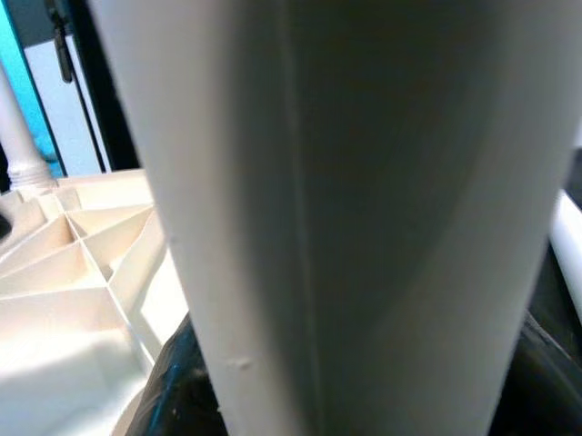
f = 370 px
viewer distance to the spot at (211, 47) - 4.3 centimeters
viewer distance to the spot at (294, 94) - 4.2 centimeters
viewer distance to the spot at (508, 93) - 4.7 centimeters
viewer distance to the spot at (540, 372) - 6.1 centimeters
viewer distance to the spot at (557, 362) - 6.0 centimeters
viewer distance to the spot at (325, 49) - 4.1 centimeters
